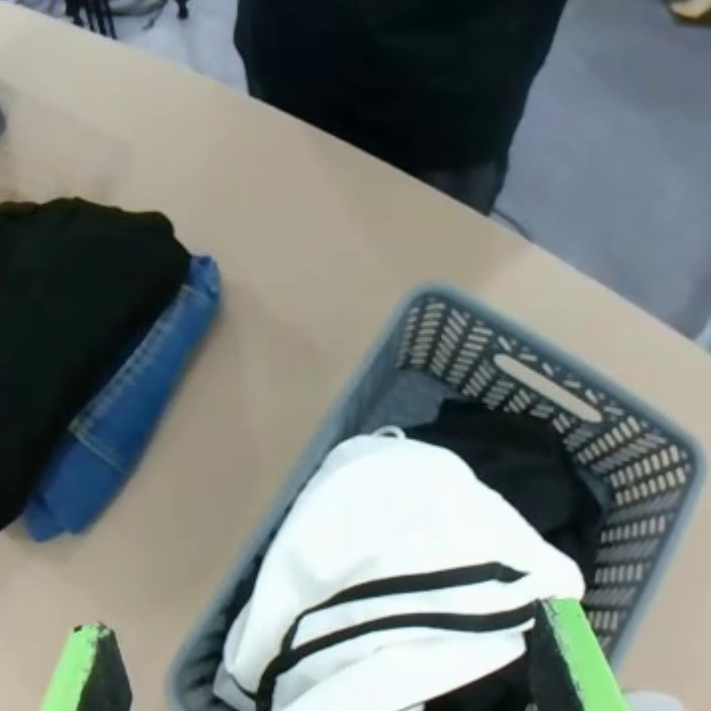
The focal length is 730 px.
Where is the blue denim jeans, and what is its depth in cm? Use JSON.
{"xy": [102, 448], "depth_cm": 47.7}
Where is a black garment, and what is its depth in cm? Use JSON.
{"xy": [70, 278], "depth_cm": 44.3}
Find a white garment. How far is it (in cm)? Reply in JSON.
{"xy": [390, 508], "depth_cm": 39.8}
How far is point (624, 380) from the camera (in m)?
0.58
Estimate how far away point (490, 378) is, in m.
0.51
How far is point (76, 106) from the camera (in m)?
0.60
